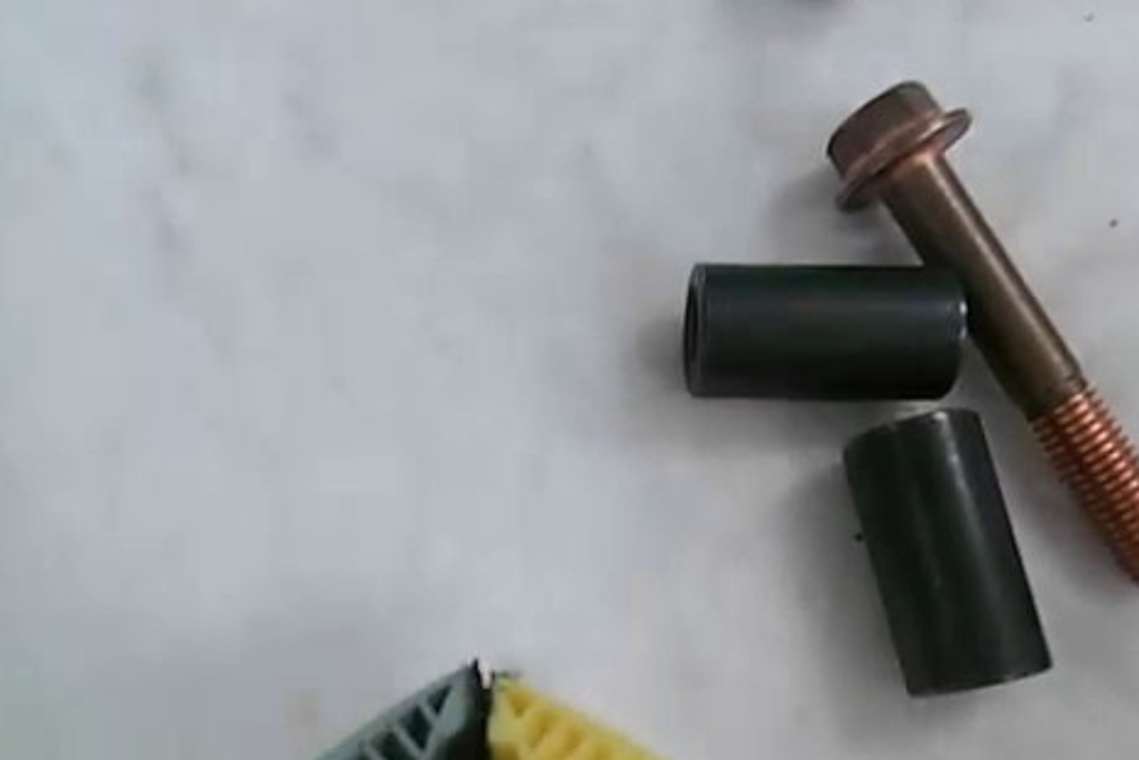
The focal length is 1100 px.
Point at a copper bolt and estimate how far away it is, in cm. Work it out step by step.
Pixel: (887, 148)
Edge pixels: (874, 101), (1117, 561)
Size in pixels = √((1117 − 874)² + (561 − 101)²) = 520 px
True size ≈ 7.0 cm
Depth = focal length × true size ÷ size in pixels = 1100 × 7.0 ÷ 520 = 14.8 cm
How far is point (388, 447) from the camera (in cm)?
15.2
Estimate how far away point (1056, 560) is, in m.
0.150
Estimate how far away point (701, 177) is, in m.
0.160
